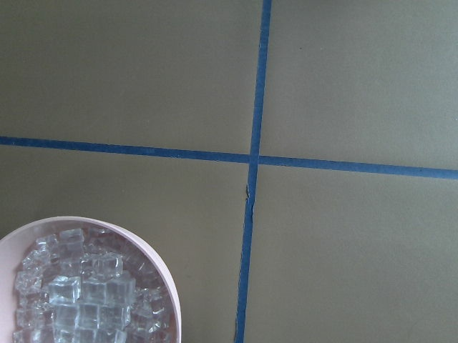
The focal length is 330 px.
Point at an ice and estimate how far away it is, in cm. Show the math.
Location: (64, 289)
Opposite edges: (49, 289), (80, 289)
Span in pixels = 80 − 49 = 31 px
Physical span ≈ 3.1 cm
Distance from the camera = focal length × physical span / span in pixels = 330 × 3.1 / 31 = 33.0 cm
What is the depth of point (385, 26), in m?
0.378
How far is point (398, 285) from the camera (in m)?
0.368
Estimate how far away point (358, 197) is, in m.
0.374
